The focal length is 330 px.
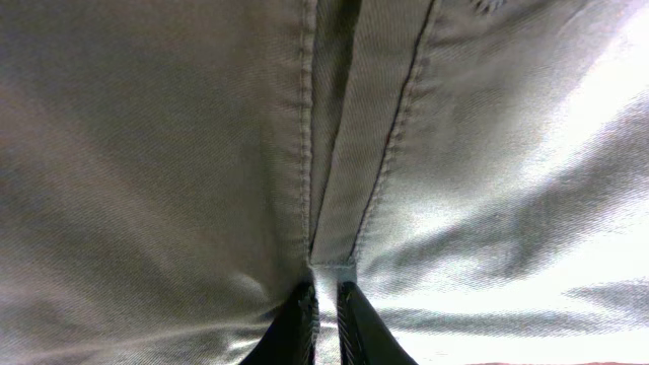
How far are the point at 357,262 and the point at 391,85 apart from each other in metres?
0.050

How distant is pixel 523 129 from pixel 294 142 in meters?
0.056

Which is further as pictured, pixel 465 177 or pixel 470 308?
pixel 470 308

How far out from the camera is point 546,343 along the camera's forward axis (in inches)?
4.78

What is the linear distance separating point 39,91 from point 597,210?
13.3cm

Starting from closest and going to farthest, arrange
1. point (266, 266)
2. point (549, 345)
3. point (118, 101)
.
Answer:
point (118, 101)
point (266, 266)
point (549, 345)

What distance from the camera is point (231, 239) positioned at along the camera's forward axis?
0.086 metres

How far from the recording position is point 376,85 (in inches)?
2.85

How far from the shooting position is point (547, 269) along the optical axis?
100 millimetres

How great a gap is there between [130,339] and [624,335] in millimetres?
171

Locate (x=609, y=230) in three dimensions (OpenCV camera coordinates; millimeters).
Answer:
(80, 13, 92)

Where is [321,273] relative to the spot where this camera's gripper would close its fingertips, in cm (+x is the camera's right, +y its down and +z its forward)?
(-0.1, -0.7, 0.1)

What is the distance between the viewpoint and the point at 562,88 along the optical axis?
7.5 centimetres

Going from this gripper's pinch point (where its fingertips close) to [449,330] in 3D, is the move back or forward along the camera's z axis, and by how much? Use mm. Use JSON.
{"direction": "forward", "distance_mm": 20}

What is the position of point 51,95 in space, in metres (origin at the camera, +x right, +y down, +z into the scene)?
(-0.053, -0.017, 0.062)

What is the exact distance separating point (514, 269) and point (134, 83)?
0.111 meters

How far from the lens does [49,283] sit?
8.0 centimetres

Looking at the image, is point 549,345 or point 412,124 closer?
point 412,124

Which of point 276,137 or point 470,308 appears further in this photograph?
point 470,308

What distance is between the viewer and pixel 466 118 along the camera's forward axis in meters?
0.078

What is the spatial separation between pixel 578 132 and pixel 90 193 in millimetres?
116

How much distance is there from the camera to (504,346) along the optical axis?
0.123 metres

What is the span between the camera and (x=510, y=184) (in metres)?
0.087

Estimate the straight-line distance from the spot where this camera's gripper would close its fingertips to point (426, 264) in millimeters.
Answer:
32

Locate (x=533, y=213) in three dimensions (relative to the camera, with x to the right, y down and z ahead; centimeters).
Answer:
(5.8, 0.9, 9.2)

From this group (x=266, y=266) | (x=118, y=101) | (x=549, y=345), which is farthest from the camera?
(x=549, y=345)

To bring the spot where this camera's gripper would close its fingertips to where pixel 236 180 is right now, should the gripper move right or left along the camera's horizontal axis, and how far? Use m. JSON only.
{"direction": "left", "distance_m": 0.021}
